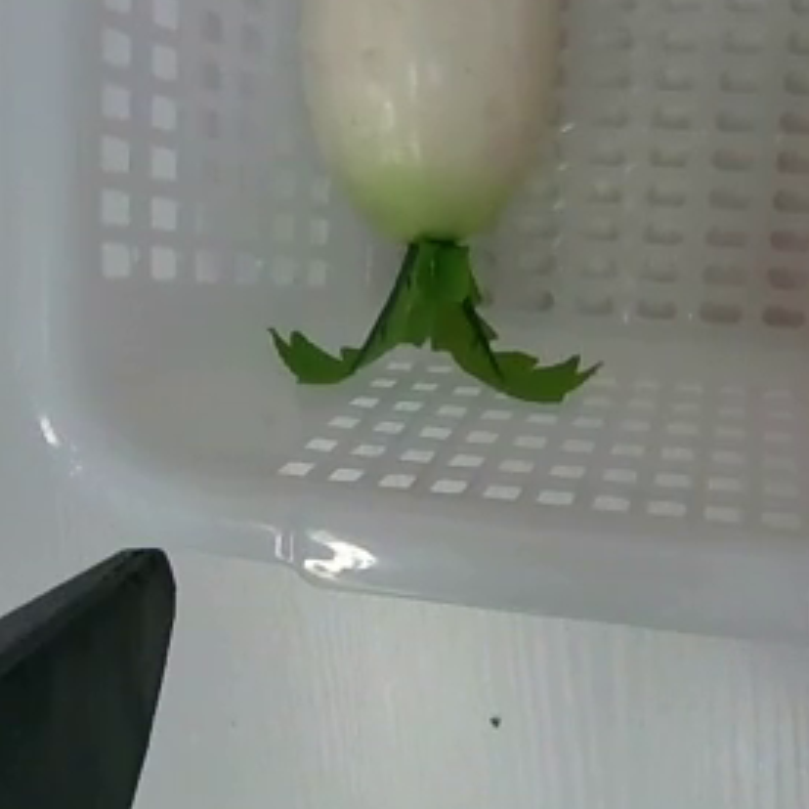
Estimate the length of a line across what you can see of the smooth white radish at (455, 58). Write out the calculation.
Real size ≈ 5.5 cm
Endpoints: (306, 58), (555, 58)
Apparent size = 555 - 306 = 249 px
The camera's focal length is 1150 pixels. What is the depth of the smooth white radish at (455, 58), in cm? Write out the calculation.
Distance from the camera = focal length * real size / apparent size = 1150 * 5.5 / 249 = 25.4 cm
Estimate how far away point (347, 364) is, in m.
0.277
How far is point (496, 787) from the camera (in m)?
0.316
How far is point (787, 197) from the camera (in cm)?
28.1
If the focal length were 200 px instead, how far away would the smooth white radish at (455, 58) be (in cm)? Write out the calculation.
Distance from the camera = focal length * real size / apparent size = 200 * 5.5 / 249 = 4.4 cm
